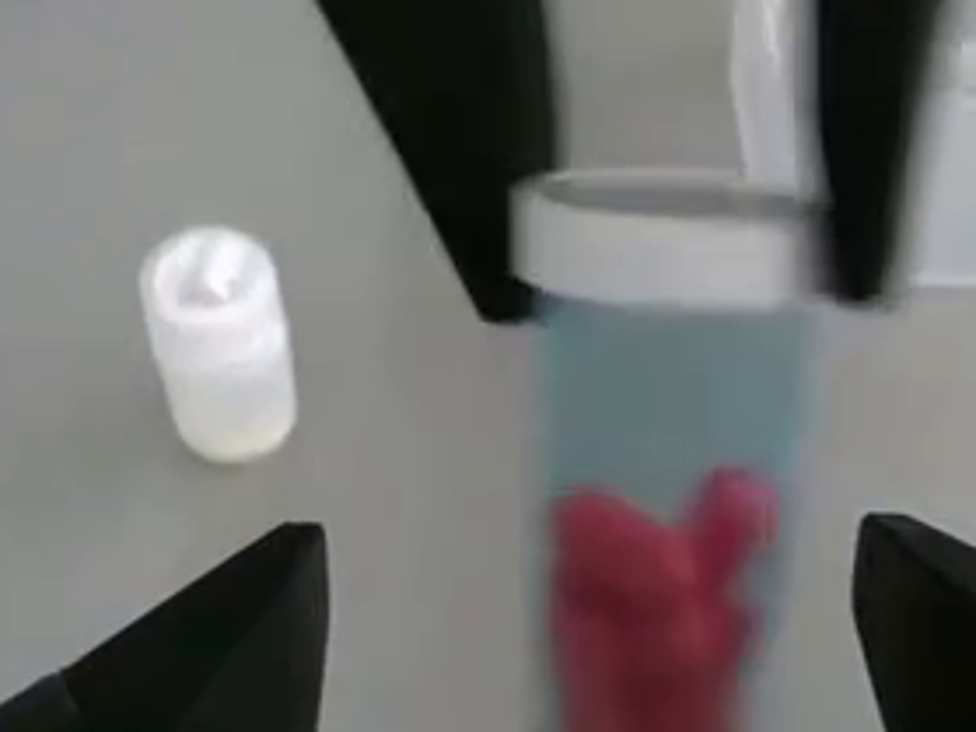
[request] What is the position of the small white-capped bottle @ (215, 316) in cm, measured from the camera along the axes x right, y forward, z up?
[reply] (-6.7, 26.2, 1.5)
